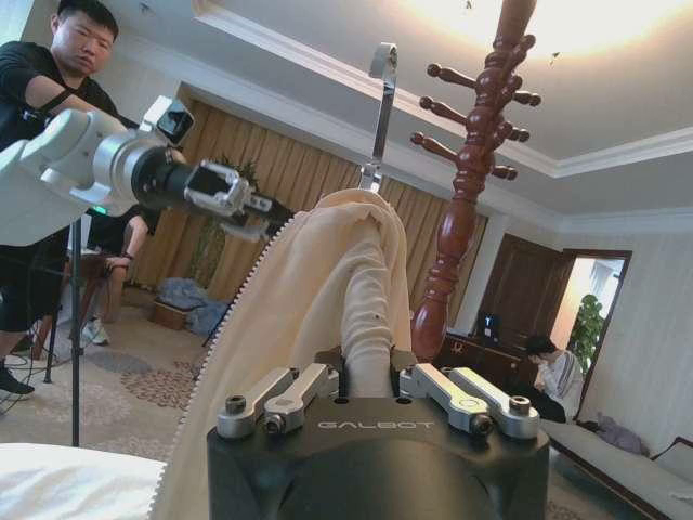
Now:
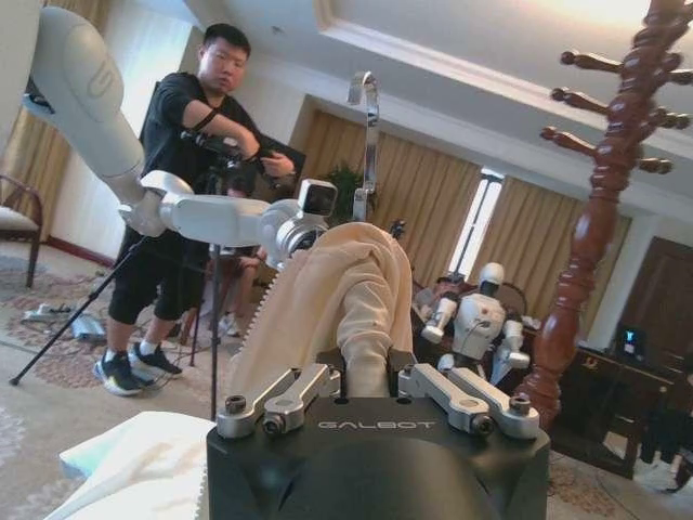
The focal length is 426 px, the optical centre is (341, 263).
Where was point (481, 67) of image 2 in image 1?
[358, 71]
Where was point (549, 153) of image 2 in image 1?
[419, 156]
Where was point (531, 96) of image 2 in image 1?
[403, 102]
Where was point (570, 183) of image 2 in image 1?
[437, 185]
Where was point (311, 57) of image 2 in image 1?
[186, 43]
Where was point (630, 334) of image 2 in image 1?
[488, 319]
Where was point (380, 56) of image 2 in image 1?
[257, 49]
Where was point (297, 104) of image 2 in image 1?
[171, 91]
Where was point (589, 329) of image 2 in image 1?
[455, 318]
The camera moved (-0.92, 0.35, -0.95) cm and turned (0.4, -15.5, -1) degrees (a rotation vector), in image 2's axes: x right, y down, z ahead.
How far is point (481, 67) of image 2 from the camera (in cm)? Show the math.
In image 1: (358, 71)
Lens distortion: small
With the camera's turn undone = (358, 71) rotated by (-0.4, 15.5, 1) degrees = (481, 66)
Disparity in y = 66 − 67 = -1 px, too small to triangulate
Depth ≈ 328.9 cm
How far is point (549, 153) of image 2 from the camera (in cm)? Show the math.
In image 1: (419, 156)
Lens distortion: small
With the camera's turn undone = (419, 156) rotated by (-0.4, 15.5, 1) degrees = (549, 152)
Disparity in y = 152 − 153 = -1 px, too small to triangulate
Depth ≈ 420.3 cm
